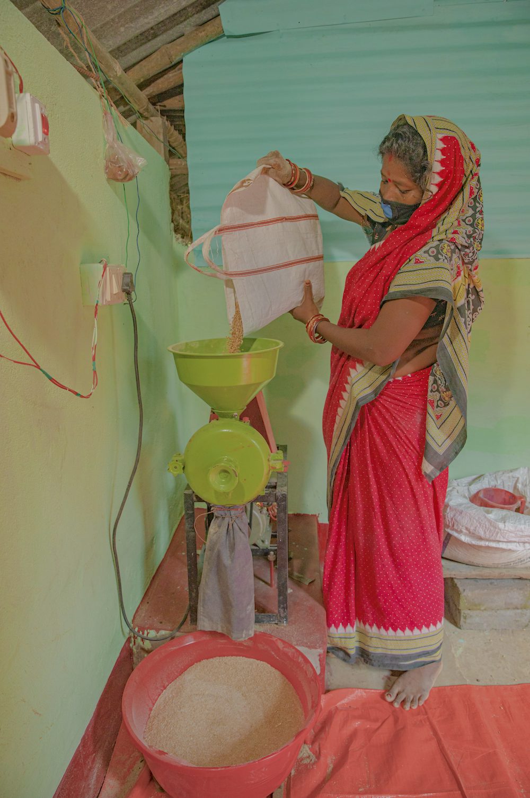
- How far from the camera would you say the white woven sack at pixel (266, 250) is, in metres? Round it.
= 1.54
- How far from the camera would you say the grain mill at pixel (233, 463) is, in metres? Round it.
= 1.42
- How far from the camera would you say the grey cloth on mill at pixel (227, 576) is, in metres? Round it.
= 1.50
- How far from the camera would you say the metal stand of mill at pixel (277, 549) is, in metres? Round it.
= 1.68
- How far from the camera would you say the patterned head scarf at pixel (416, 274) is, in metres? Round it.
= 1.40
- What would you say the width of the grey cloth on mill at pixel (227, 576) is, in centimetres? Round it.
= 13
